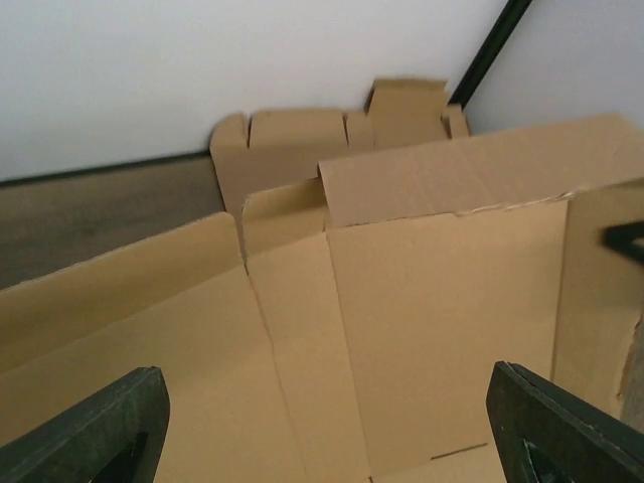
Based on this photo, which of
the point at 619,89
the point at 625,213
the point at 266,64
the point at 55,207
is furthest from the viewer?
the point at 619,89

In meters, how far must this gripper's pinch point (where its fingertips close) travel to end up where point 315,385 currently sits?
0.231

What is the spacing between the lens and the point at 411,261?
0.289 metres

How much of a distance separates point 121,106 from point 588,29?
75.2cm

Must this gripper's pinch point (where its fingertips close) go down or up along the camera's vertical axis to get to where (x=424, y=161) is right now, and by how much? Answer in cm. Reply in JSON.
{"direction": "up", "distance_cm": 8.0}

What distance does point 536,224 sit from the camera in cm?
29.2

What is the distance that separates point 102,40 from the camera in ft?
1.427

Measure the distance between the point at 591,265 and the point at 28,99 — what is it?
586 mm

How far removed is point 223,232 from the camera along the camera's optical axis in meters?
0.223

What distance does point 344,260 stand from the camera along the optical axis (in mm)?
283

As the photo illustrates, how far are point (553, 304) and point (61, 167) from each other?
1.966 feet

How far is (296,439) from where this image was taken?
0.321 m

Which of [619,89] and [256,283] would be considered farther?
[619,89]

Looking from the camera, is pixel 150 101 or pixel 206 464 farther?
pixel 150 101

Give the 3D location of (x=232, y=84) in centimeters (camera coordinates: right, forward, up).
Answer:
(-13.5, 56.7, 23.2)

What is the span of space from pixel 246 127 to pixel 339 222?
488mm

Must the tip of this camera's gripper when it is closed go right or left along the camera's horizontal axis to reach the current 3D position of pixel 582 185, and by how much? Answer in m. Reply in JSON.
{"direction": "right", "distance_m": 0.126}

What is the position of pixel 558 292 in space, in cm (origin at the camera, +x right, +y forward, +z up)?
(19.2, 32.2, -3.9)

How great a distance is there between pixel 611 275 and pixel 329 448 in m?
0.264

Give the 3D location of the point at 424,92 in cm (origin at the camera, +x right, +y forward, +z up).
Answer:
(18.7, 75.0, 29.2)

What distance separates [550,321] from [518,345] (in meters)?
0.034

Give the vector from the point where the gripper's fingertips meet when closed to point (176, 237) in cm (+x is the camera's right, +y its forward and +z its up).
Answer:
(-7.8, 10.7, 3.8)

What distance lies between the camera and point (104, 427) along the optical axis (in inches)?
2.72

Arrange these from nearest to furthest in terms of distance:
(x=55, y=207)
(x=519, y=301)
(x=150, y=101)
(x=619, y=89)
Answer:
(x=519, y=301), (x=55, y=207), (x=150, y=101), (x=619, y=89)

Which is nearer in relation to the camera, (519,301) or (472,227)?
(472,227)

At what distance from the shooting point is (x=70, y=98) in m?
0.463

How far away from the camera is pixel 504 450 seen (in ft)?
0.285
